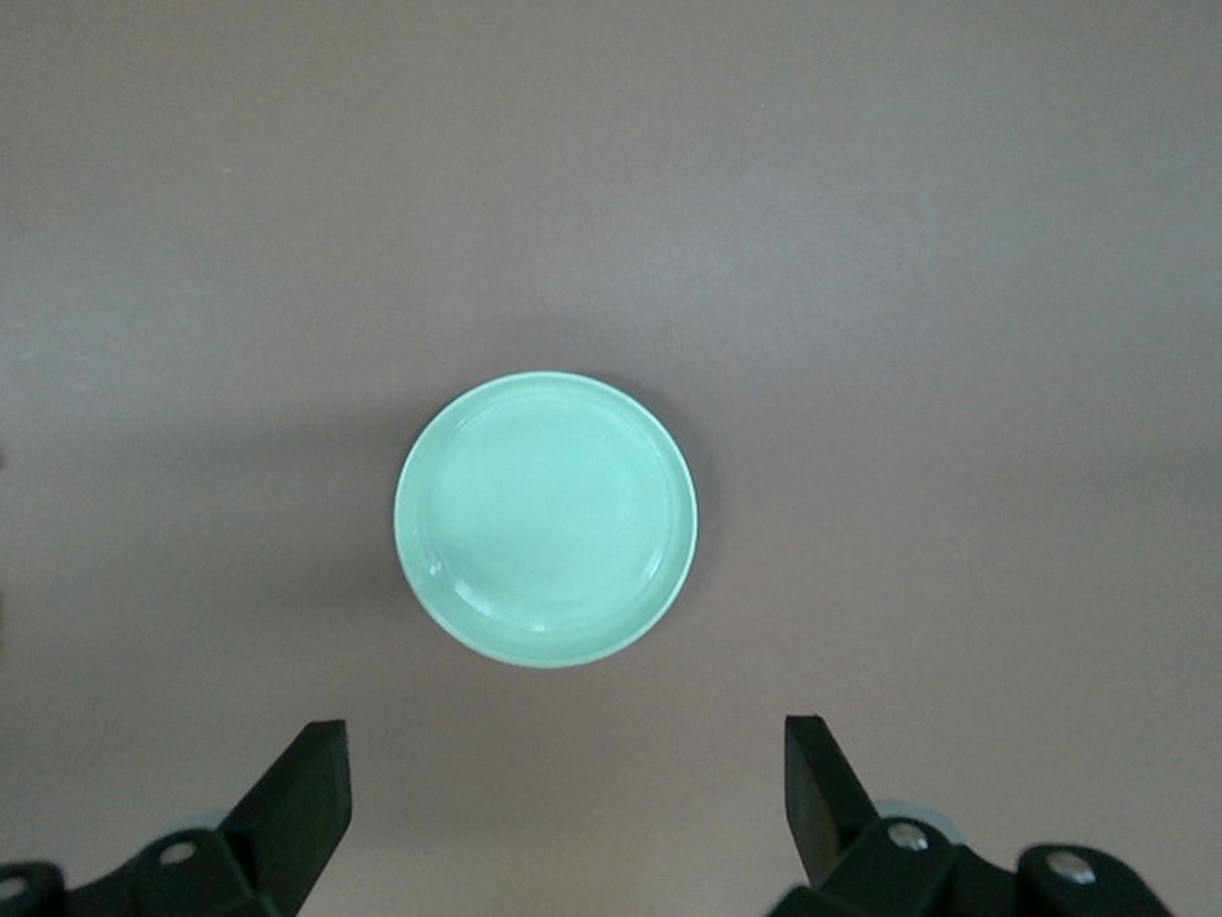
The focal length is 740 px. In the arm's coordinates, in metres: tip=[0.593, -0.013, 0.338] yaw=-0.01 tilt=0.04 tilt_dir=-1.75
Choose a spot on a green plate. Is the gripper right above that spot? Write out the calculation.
Green plate: at (545, 501)
Going straight down, the gripper lands at: (597, 471)
Gap right in the picture ≈ -0.036 m
Gap up in the picture ≈ -0.020 m
Picture right, in the arm's axes = (cos(yaw), sin(yaw)) = (cos(-0.01), sin(-0.01)) = (1.000, -0.010)
Picture up, in the arm's axes = (-sin(yaw), cos(yaw)) = (0.010, 1.000)
Move = gap right · picture right + gap up · picture up = -0.036 · (1.000, -0.010) + (-0.020) · (0.010, 1.000) = (-0.036, -0.020) m
Target = tip + move = (0.593, -0.013) + (-0.036, -0.020) = (0.557, -0.033) m
Distance to move = √((-0.036)² + (-0.020)²) = 0.041 m
Lined up (within 0.02 m)? 0.041 ≥ 0.02, so no
